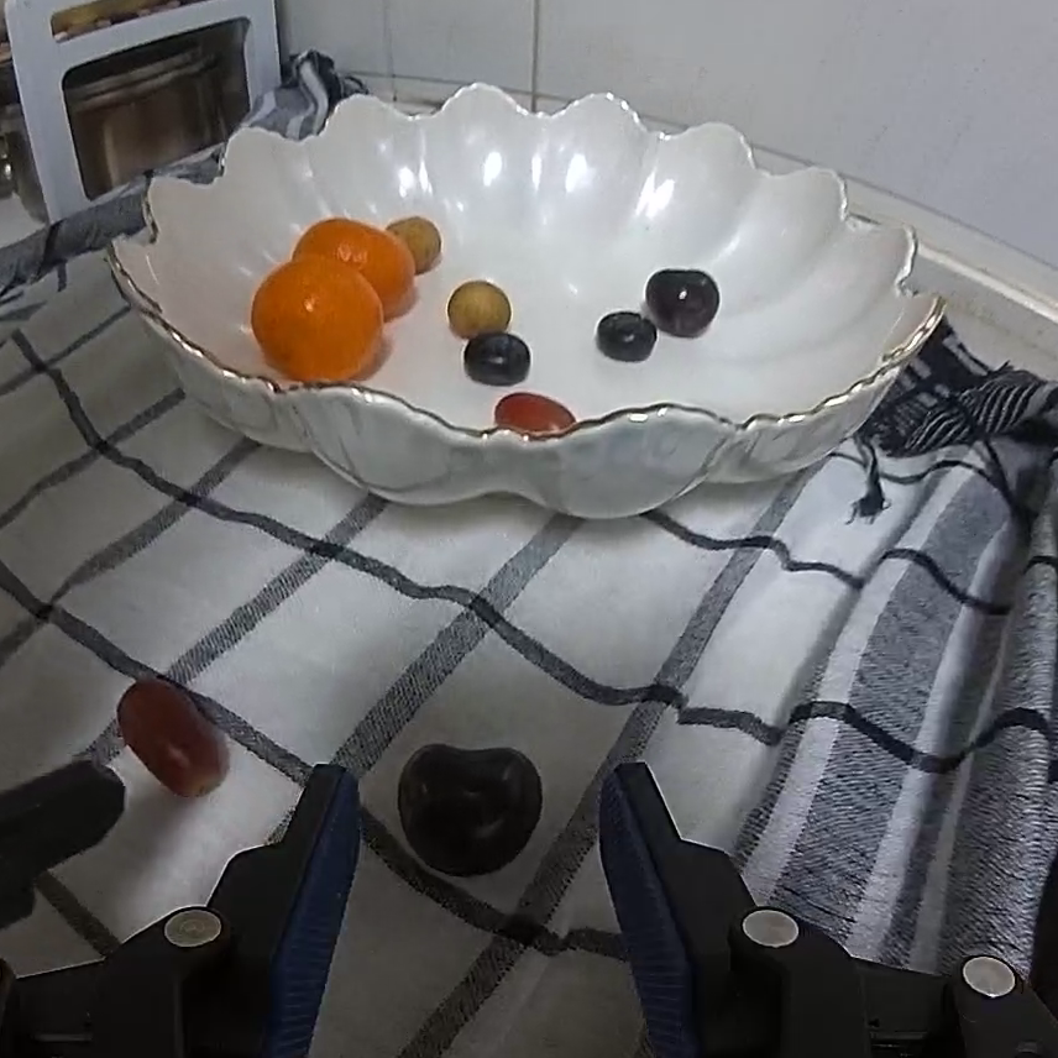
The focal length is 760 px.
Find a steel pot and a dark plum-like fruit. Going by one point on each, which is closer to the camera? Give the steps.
Steel pot: at (148, 110), depth ≈ 36.9 cm
Dark plum-like fruit: at (467, 807), depth ≈ 14.4 cm
Depths: 14.4 < 36.9
Closer: dark plum-like fruit
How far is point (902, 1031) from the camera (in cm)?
6.1
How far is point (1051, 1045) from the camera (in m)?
0.049
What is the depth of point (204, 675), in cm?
18.5
